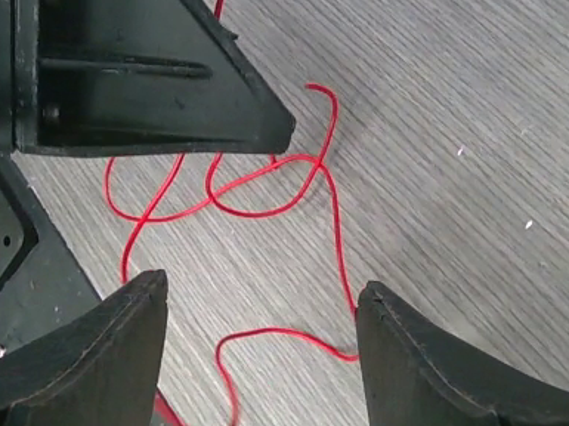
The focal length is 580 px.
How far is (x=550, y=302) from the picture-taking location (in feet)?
0.630

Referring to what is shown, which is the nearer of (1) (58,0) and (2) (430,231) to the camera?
(1) (58,0)

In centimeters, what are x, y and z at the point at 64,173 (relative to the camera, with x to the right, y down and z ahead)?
(-11.9, -2.1, 30.9)

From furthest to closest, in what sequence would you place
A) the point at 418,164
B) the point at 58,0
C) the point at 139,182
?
the point at 139,182, the point at 418,164, the point at 58,0

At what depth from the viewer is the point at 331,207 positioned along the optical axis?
0.231 m

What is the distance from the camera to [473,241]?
20.5 centimetres

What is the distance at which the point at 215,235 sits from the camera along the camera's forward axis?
0.259 meters

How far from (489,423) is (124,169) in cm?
25.0

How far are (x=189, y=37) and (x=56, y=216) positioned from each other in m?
0.187

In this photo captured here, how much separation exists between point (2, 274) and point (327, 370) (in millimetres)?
199

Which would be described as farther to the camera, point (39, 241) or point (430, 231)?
point (39, 241)

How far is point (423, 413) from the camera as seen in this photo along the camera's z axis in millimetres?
89

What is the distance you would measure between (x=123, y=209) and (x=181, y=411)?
0.334 feet

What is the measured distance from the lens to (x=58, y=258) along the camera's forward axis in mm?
308

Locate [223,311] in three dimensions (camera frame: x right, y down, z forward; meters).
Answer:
(-0.027, 0.044, 0.256)

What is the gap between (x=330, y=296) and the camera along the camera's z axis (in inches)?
9.09

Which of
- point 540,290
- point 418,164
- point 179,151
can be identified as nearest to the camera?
point 179,151

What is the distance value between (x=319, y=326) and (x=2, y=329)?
201 millimetres

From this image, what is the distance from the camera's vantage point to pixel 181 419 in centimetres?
26.6

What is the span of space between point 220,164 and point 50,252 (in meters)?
0.119

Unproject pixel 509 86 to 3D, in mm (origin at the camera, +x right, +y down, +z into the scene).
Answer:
(77, -43, 200)

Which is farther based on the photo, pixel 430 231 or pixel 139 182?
pixel 139 182

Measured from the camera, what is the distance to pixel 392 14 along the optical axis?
0.726ft
